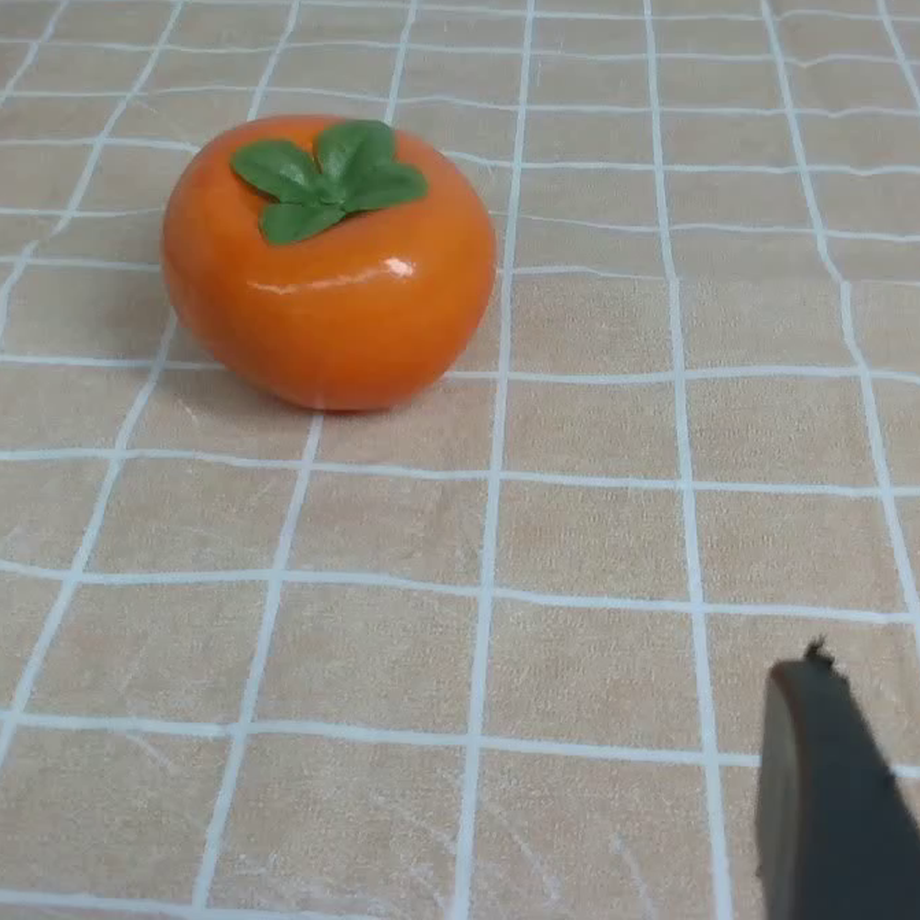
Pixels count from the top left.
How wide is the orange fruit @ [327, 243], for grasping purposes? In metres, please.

about 0.083 m

